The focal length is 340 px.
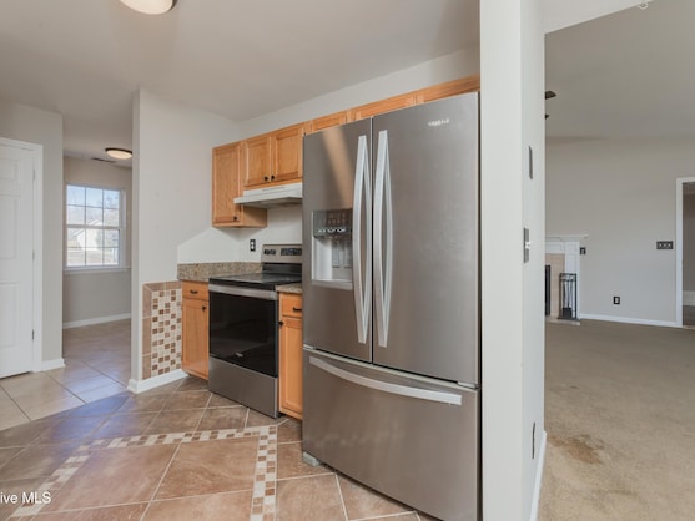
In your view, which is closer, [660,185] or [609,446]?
[609,446]

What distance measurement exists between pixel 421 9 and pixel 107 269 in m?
5.54

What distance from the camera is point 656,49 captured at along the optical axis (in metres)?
2.62

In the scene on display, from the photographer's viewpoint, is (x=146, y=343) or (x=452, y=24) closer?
(x=452, y=24)

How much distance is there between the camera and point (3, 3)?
5.90ft

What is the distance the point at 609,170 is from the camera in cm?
541

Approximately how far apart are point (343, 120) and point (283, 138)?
0.63 m

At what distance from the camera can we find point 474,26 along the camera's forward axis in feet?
6.64

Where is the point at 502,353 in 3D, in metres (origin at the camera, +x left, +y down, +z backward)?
(-0.55, 0.33, -1.24)

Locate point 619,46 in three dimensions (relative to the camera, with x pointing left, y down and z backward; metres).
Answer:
(-2.02, -1.59, -2.58)

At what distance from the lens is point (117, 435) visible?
83.2 inches

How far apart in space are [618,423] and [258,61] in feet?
11.4

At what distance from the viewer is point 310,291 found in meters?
1.85

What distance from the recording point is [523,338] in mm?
1245

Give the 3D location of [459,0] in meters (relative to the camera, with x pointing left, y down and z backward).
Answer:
(-0.59, -1.37, -1.81)

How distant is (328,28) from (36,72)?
2.26 m

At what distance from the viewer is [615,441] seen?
210 cm

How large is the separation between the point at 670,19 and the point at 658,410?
2.67m

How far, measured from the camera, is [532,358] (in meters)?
1.54

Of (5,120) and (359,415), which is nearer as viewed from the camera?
(359,415)

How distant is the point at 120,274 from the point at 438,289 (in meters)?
5.66

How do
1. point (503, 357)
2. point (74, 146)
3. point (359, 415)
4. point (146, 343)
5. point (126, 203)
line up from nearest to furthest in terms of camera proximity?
point (503, 357)
point (359, 415)
point (146, 343)
point (74, 146)
point (126, 203)

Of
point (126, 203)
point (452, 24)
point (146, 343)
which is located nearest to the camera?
point (452, 24)
